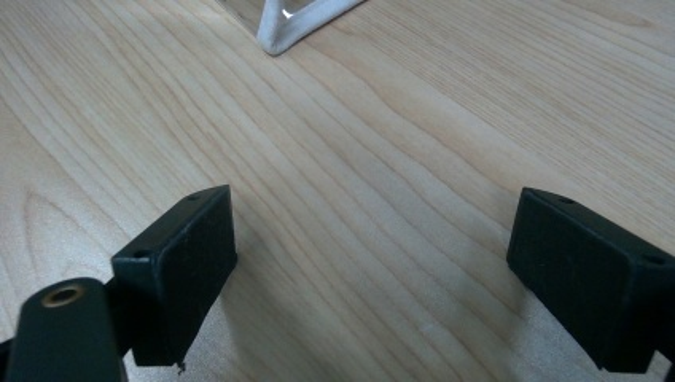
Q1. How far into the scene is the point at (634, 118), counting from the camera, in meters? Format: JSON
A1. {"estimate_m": 0.14}

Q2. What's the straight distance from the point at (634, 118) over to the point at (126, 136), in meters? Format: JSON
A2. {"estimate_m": 0.20}

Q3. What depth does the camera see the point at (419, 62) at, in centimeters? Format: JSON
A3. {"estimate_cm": 15}

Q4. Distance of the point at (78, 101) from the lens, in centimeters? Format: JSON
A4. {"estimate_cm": 15}

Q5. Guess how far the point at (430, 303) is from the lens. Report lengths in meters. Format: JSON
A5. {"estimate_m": 0.11}

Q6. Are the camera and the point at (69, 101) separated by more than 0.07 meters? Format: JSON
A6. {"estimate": true}

